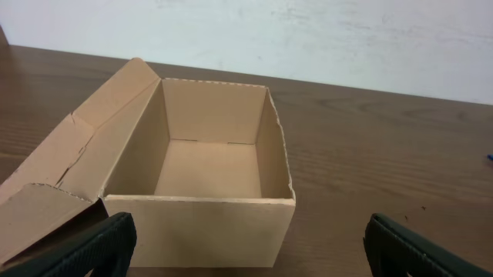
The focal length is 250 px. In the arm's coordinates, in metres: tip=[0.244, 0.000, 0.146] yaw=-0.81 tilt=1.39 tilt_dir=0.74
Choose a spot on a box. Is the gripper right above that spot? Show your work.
Box: pixel (166, 148)
Where the gripper would land: below the image
Error right in the image ~ -0.094 m
Error up in the image ~ 0.216 m
Image right, in the arm's axes = (cos(yaw), sin(yaw)) = (cos(-0.81), sin(-0.81)) = (0.689, -0.724)
Image up, in the arm's axes = (-sin(yaw), cos(yaw)) = (0.724, 0.689)
Move = error right * image right + error up * image up = -0.094 * (0.689, -0.724) + 0.216 * (0.724, 0.689) = (0.092, 0.217) m
Target = tip + move = (0.244, 0.000) + (0.092, 0.217) = (0.336, 0.217) m
Length of the move = sqrt(0.092**2 + 0.217**2) = 0.236 m
Lined up (within 0.02 m)? 0.236 >= 0.02, so no
